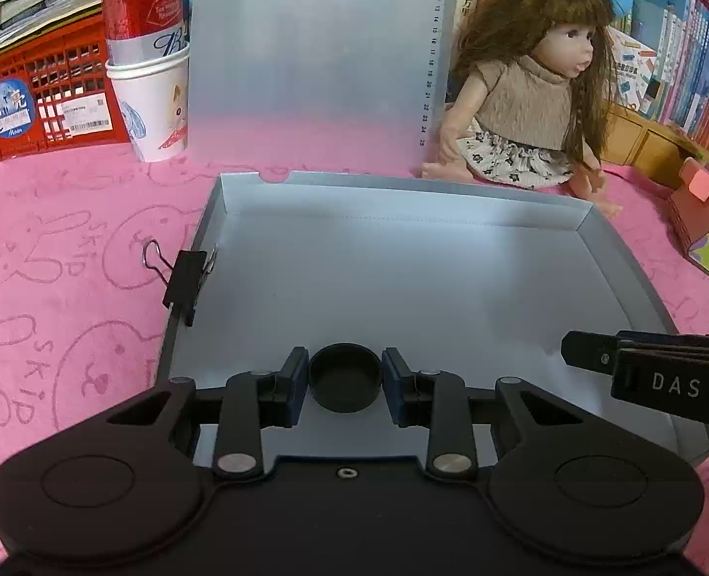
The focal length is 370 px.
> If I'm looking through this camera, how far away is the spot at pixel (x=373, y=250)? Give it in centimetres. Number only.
23.1
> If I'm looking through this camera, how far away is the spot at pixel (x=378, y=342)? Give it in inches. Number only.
7.5
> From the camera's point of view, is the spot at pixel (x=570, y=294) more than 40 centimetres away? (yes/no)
No
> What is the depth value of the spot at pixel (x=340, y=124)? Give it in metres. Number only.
0.289
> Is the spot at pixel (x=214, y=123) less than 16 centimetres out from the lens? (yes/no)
No
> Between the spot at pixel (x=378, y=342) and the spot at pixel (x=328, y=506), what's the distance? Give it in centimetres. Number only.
14.0
